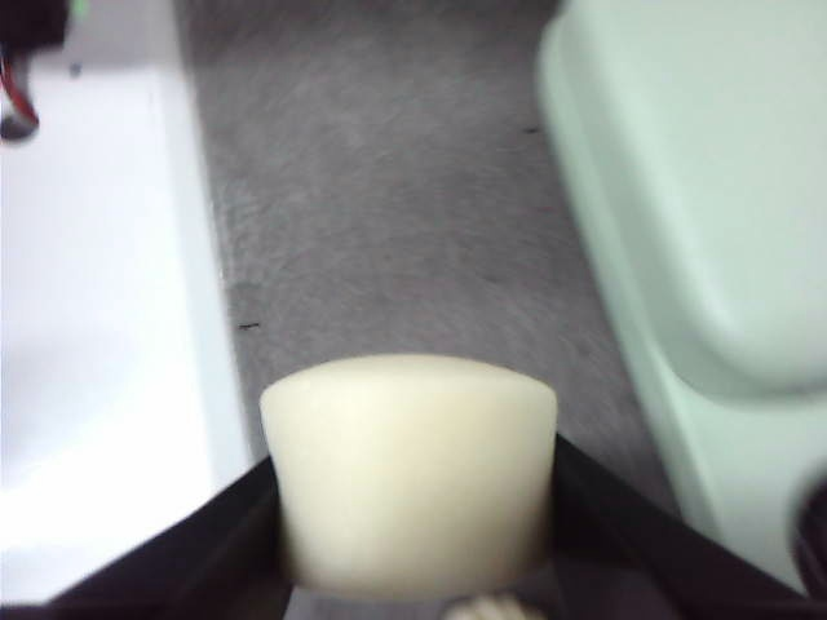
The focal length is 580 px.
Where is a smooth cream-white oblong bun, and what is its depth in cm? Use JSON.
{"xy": [411, 459], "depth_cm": 8.3}
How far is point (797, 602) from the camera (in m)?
0.066
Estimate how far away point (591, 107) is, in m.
0.181
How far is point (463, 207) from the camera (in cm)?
25.7
